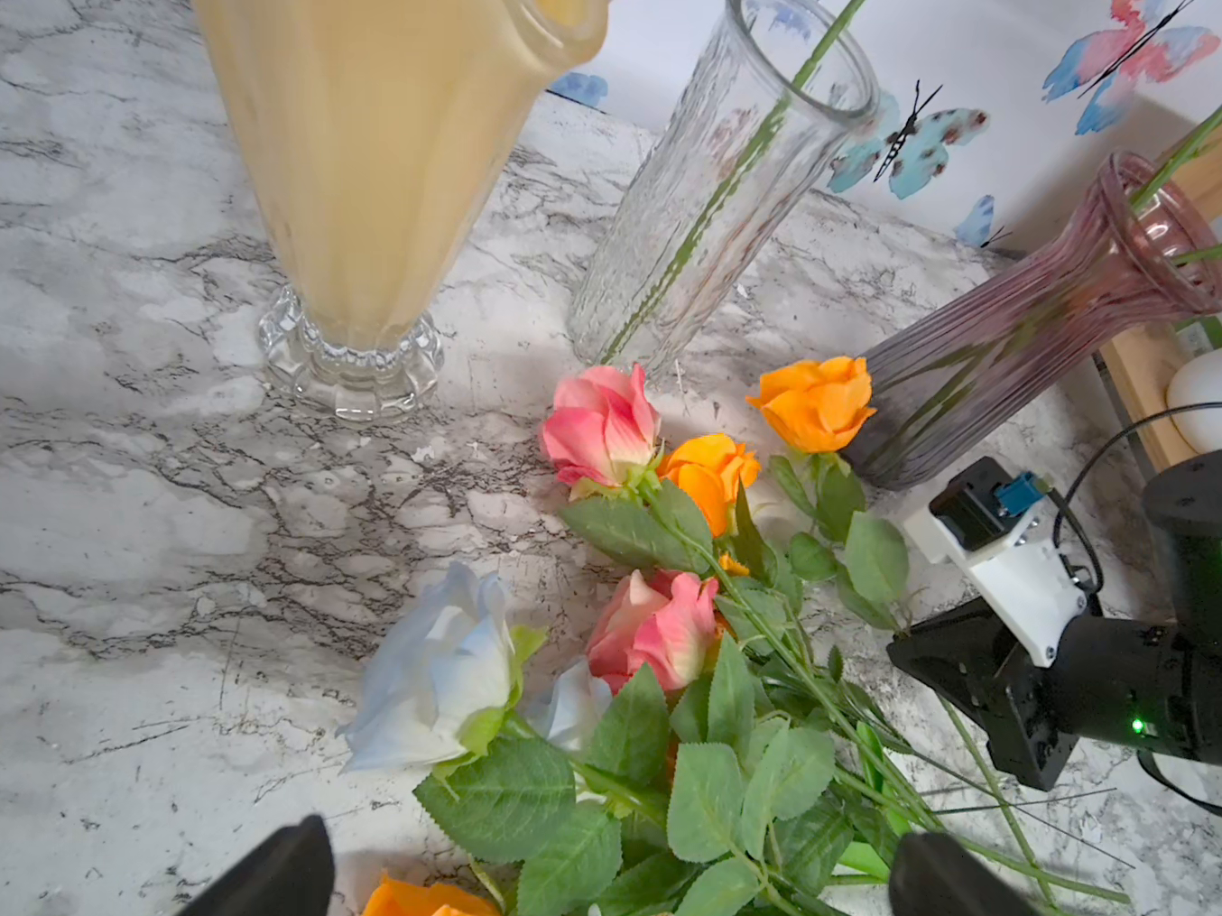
Query: Of the pink rose at (658, 618) or the purple vase, which one would someone be wrong to call the one on the left in this photo?
Result: the purple vase
Query: To nest the pale blue-white rose at (435, 678) onto the purple vase, which horizontal direction must the pale blue-white rose at (435, 678) move as the camera sees it: right or left?
Result: right
Query: Tap the pink rose at (658, 618) on its right side, camera view. Does the pink rose at (658, 618) end up closer or farther, relative to the pale blue-white rose at (435, 678)?
Result: closer
Query: If the photo were flipped upside down, which of the purple vase or the pink rose at (658, 618) would end up nearer the bottom edge?
Result: the purple vase
Query: Of the statements the pale blue-white rose at (435, 678) is nearer or the purple vase is nearer, regarding closeness to the lens, which one is an error?
Result: the purple vase is nearer
